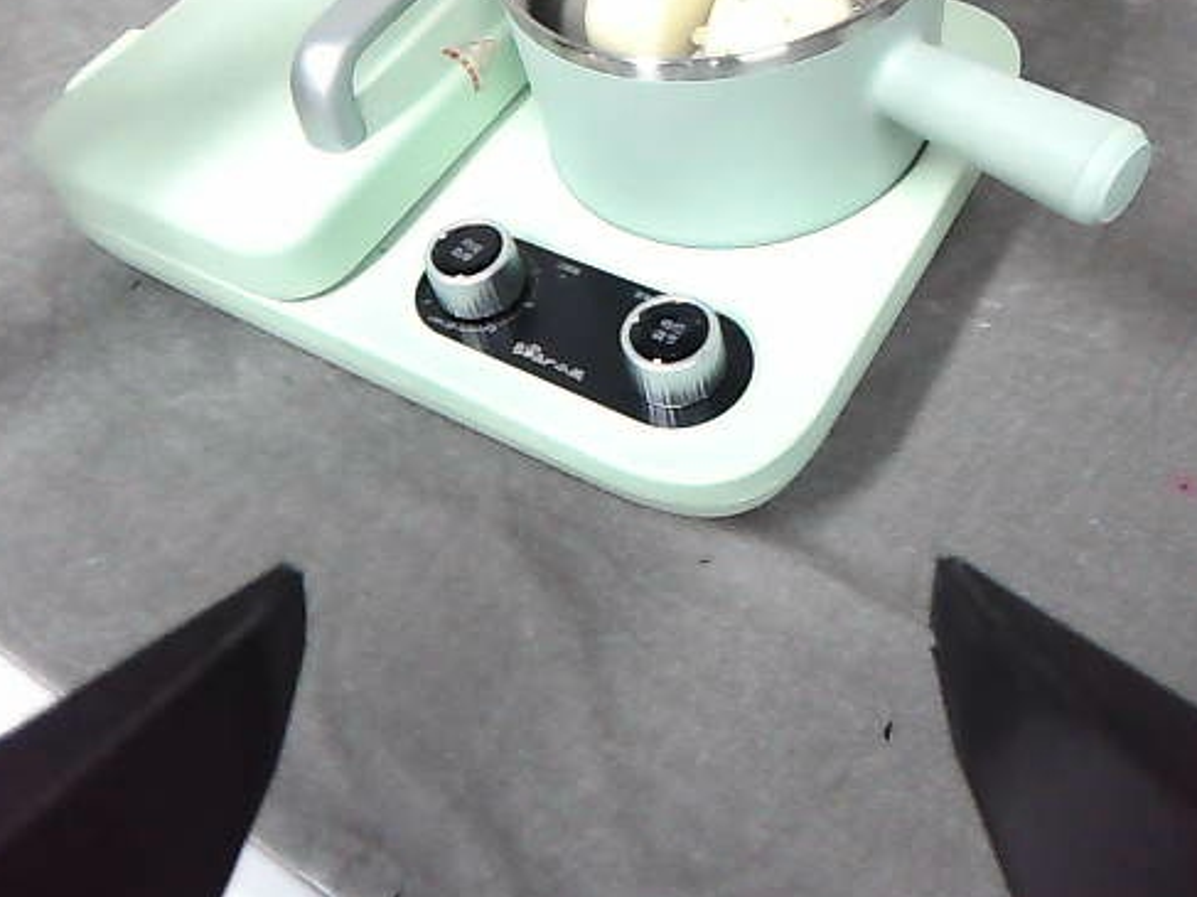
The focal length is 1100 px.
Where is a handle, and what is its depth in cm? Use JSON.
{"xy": [1070, 153], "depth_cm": 31.2}
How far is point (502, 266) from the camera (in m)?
0.389
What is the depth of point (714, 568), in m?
0.387
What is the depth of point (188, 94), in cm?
45.8
